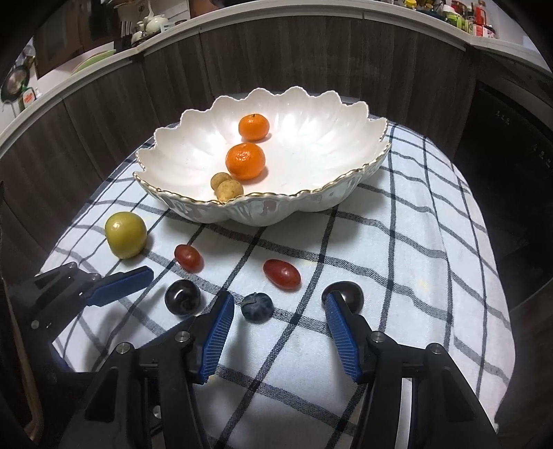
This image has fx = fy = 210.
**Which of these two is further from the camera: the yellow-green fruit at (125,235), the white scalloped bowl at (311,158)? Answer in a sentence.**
Of the two, the yellow-green fruit at (125,235) and the white scalloped bowl at (311,158), the farther is the white scalloped bowl.

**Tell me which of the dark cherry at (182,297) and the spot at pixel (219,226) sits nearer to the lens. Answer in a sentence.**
Comparing the dark cherry at (182,297) with the spot at pixel (219,226), the nearer to the camera is the dark cherry at (182,297).

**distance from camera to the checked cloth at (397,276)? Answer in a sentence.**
Seen from the camera, the checked cloth at (397,276) lies at a depth of 14.6cm.

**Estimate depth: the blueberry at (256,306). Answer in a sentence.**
The blueberry at (256,306) lies at roughly 13.5cm from the camera.

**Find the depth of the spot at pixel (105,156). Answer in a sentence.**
The range from the camera to the spot at pixel (105,156) is 64.2cm.

